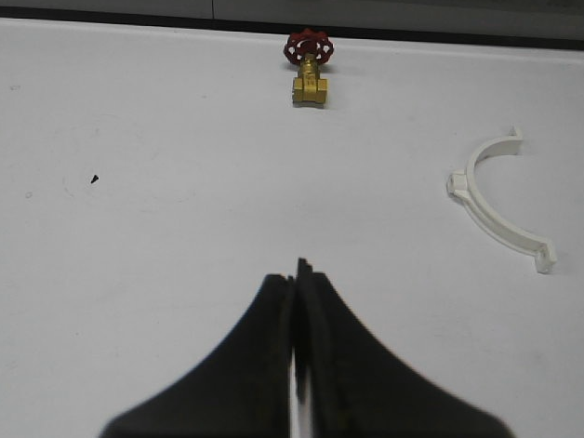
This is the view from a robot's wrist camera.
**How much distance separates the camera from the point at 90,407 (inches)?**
That's 11.5 inches.

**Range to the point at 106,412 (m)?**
Looks like 0.292 meters.

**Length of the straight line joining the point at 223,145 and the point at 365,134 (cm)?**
13.9 centimeters

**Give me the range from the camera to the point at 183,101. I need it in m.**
It's roughly 0.454 meters from the lens.

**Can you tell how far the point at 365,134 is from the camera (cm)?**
Looks like 44.5 centimeters.

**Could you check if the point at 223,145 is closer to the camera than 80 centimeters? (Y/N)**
Y

